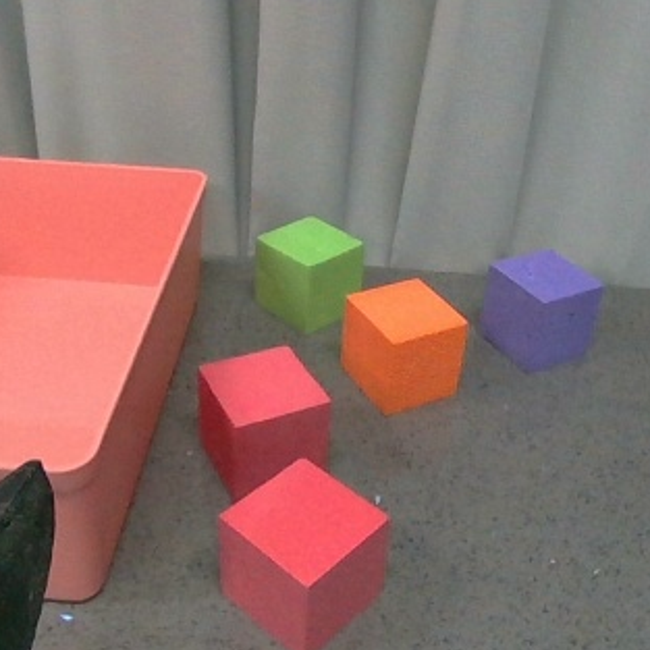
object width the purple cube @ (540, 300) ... 8 centimetres
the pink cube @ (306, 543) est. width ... 8 centimetres
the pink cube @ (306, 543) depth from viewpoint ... 38 centimetres
